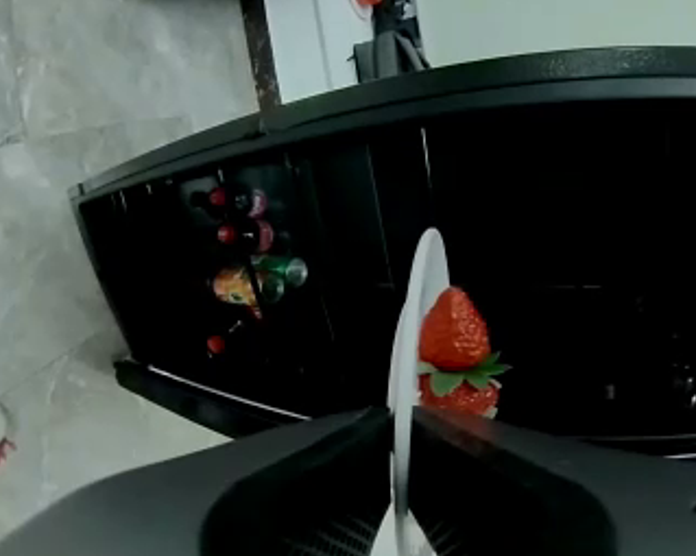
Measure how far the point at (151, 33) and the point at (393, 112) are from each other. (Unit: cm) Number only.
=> 79.8
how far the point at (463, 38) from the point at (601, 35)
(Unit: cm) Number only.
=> 39.1
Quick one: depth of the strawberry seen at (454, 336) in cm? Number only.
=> 13.1
